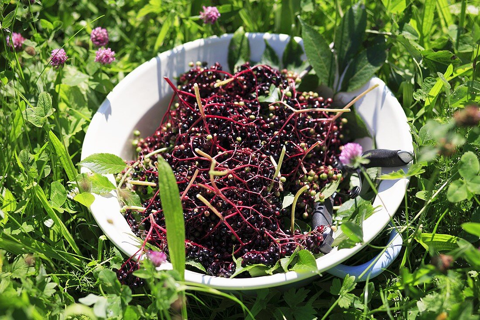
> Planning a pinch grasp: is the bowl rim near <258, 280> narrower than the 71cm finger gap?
yes
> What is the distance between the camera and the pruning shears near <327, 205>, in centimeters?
72.1cm
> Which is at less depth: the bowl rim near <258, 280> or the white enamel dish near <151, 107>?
the bowl rim
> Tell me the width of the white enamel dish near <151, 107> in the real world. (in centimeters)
37.6cm
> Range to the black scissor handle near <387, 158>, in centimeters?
68.7cm
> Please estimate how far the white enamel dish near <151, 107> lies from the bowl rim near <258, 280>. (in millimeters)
278mm
